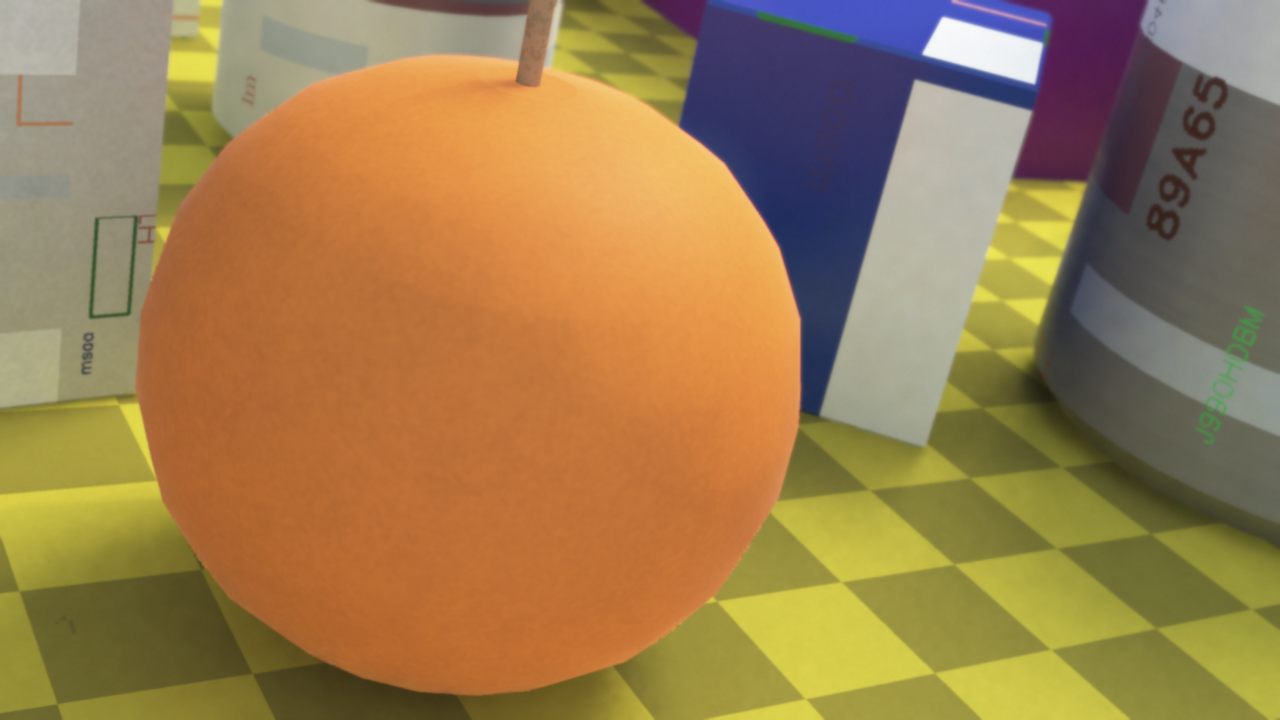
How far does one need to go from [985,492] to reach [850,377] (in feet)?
0.088

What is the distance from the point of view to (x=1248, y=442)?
0.773 feet

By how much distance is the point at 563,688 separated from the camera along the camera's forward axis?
176mm

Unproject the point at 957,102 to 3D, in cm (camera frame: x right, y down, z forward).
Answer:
(4.5, -3.7, 22.7)

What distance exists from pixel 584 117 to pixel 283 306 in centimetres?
3.5

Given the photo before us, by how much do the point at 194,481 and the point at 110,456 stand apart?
0.059m

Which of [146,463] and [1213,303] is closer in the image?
[146,463]

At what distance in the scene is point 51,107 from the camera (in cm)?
18.9

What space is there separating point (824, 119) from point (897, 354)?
38 millimetres

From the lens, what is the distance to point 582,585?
0.473 ft

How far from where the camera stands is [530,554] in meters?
0.140

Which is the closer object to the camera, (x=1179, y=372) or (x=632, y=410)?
(x=632, y=410)

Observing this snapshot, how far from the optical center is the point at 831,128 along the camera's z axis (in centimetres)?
23.4

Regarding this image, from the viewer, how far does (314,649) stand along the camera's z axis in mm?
154

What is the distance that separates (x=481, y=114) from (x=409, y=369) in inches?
1.07

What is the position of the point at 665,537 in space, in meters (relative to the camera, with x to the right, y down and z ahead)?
(0.002, 0.016, 0.146)

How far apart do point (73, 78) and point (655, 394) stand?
0.091 m

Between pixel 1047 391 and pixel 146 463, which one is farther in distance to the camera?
pixel 1047 391

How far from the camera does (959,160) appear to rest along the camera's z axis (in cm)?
23.0

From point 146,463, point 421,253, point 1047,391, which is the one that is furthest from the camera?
point 1047,391

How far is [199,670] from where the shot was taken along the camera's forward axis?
0.166 m

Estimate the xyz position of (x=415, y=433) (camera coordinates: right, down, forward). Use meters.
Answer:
(-0.019, 0.006, 0.136)

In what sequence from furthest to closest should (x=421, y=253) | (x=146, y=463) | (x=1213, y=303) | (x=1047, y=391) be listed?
(x=1047, y=391)
(x=1213, y=303)
(x=146, y=463)
(x=421, y=253)
